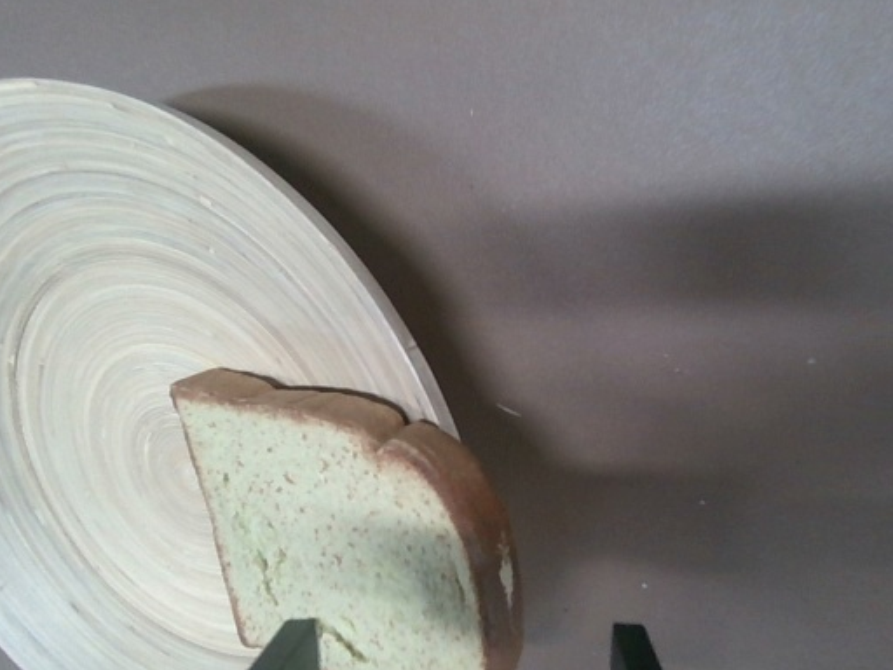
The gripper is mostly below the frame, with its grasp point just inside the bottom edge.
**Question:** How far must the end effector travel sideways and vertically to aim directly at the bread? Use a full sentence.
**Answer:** In its own frame, the gripper should go toward the bread by 3.6 centimetres to the left and 1.3 centimetres up.

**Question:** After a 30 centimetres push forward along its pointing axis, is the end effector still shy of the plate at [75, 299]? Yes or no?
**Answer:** No

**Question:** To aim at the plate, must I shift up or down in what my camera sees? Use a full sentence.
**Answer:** In the wrist camera frame, the gripper points at the plate by going up.

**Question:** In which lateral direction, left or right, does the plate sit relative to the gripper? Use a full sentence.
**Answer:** With respect to the fingers, the plate is located on the left.

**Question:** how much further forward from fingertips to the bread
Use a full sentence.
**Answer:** Along the gripper's pointing direction, the bread lies ahead of the fingertips by 4.7 centimetres.

